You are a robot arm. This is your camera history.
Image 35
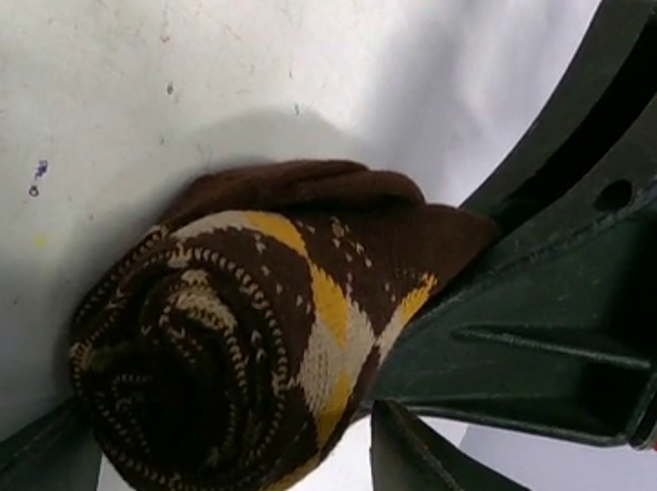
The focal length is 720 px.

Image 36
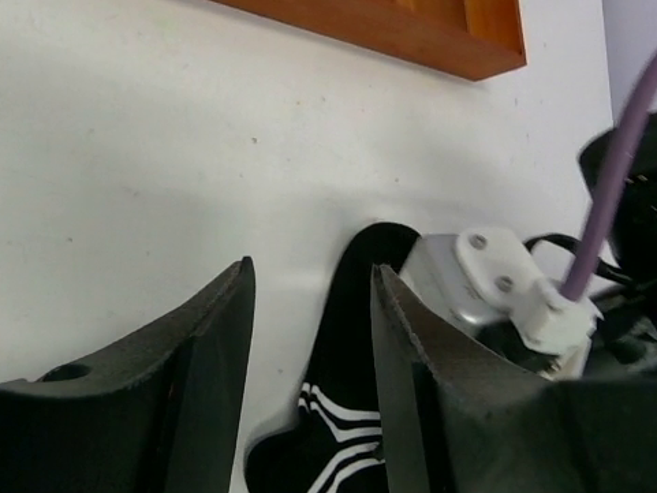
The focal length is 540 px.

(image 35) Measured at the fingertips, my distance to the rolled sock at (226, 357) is 42mm.
